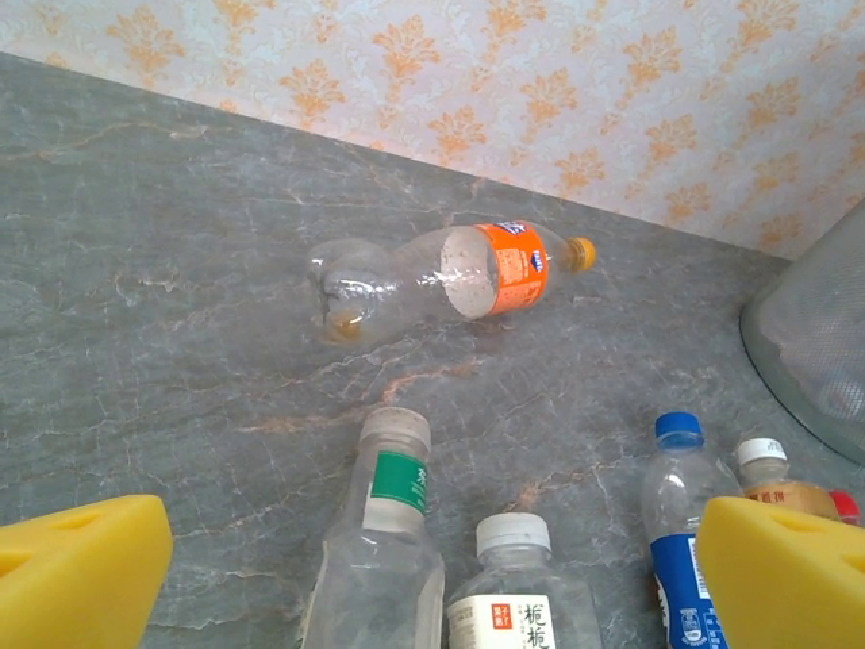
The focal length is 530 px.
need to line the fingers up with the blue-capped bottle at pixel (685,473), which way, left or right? Right
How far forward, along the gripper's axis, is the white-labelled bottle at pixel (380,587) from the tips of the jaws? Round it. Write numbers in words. Nine centimetres
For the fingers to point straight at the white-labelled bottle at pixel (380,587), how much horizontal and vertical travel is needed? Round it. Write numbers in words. Two centimetres left; fourteen centimetres down
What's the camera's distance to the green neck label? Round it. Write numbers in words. Twenty-seven centimetres
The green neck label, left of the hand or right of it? Left
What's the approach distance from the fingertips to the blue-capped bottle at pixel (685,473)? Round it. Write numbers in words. Twenty-one centimetres
